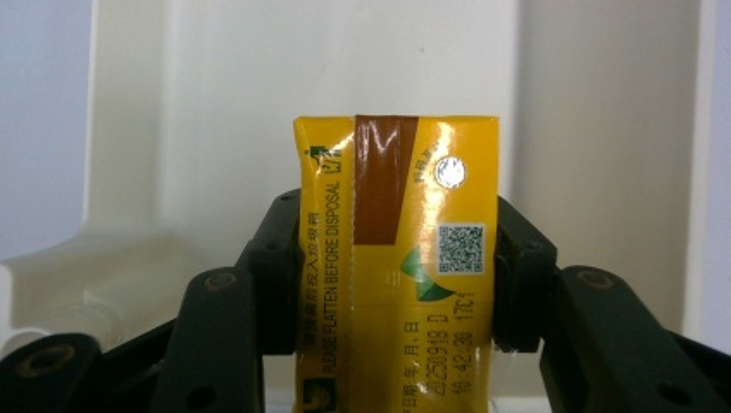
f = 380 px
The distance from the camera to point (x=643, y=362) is 5.1 centimeters.
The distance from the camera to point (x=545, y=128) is 17.5 centimeters.
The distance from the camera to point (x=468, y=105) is 18.0 centimeters.
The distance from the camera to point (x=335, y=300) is 7.1 centimeters.
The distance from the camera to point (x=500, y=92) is 18.1 centimeters.
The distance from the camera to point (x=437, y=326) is 7.2 centimeters.
